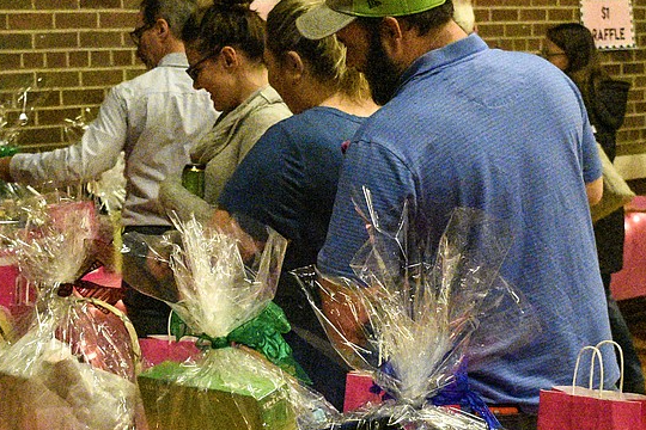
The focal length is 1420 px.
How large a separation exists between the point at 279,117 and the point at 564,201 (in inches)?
45.0

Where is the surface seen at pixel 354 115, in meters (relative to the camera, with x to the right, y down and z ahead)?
(0.06, -0.19, 2.73)

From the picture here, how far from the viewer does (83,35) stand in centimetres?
539

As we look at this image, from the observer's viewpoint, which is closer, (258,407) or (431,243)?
(258,407)

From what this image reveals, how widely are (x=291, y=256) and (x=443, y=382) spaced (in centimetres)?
94

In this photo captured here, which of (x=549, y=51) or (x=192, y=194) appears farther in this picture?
(x=549, y=51)

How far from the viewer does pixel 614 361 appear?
2.23m

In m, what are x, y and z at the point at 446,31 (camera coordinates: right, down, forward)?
(0.20, -0.30, 2.28)

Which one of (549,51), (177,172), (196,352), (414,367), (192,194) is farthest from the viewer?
(549,51)

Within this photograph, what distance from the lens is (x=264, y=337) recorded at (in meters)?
1.95

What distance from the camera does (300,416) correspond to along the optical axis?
1845mm

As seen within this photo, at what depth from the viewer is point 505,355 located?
2092 millimetres

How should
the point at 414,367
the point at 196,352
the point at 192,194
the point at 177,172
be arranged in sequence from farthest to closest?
1. the point at 177,172
2. the point at 192,194
3. the point at 196,352
4. the point at 414,367

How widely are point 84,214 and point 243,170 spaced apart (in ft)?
1.17

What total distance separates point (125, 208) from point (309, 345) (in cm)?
179

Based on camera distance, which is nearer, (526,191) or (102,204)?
(526,191)

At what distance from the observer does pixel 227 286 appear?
6.36 feet

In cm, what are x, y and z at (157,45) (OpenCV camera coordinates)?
(-52, -53, 453)

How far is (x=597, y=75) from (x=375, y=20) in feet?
10.7

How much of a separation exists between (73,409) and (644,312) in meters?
5.80

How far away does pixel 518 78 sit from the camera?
2.22 metres

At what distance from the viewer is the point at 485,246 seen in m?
1.98

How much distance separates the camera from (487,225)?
2.01 m
